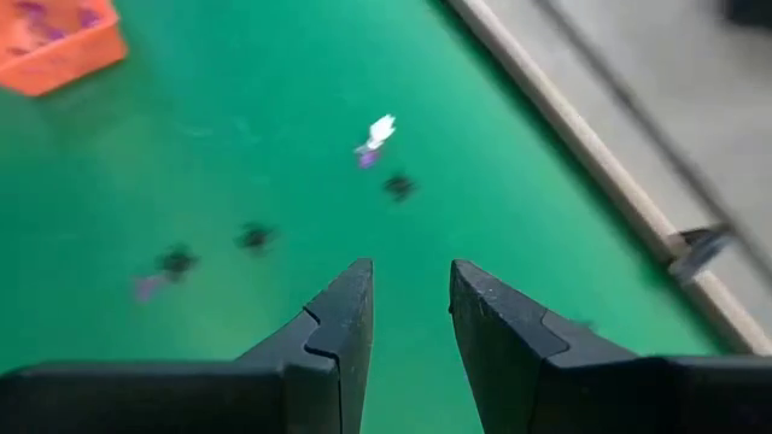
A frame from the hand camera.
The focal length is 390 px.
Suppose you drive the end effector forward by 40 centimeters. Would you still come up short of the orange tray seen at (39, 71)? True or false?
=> False.
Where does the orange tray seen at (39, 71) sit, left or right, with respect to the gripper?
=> Left.
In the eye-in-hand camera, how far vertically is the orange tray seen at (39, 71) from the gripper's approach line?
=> Up: 5.5 centimeters.
